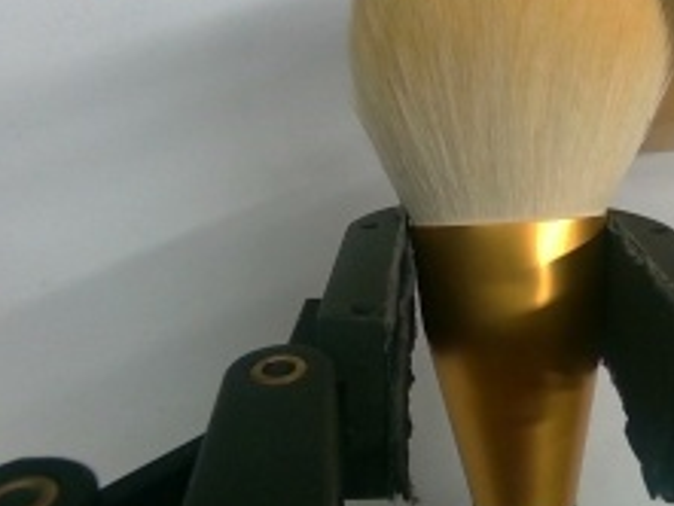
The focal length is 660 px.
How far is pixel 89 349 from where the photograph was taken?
0.151 metres

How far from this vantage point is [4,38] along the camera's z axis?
0.168 meters

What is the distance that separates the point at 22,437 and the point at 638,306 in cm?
12.5

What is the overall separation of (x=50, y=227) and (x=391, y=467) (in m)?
0.113

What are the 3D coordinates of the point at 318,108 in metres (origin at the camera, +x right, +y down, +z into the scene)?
(-0.004, -0.035, 0.163)

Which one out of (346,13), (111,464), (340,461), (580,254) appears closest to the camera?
(340,461)

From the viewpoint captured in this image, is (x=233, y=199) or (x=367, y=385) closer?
(x=367, y=385)

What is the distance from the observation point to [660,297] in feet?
0.228

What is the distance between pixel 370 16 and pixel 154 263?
9.3 centimetres

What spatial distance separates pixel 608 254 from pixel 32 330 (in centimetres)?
12.1

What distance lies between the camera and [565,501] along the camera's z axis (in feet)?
0.300

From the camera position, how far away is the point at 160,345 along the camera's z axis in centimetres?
15.1

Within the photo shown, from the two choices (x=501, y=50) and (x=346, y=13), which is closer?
(x=501, y=50)

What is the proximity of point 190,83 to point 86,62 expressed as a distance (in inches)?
0.96

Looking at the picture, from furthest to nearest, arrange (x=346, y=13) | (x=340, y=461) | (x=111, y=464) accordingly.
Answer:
(x=346, y=13), (x=111, y=464), (x=340, y=461)

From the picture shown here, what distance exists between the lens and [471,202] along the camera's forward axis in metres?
0.082

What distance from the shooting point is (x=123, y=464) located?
146mm

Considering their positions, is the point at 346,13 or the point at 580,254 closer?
the point at 580,254

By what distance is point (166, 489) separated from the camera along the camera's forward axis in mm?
68

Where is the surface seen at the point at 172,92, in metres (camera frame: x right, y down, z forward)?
(-0.038, -0.038, 0.164)

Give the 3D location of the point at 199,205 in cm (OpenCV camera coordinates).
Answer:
(-3.0, -1.1, 15.8)

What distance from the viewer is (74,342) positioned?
0.497 feet

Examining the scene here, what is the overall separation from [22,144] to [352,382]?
121mm
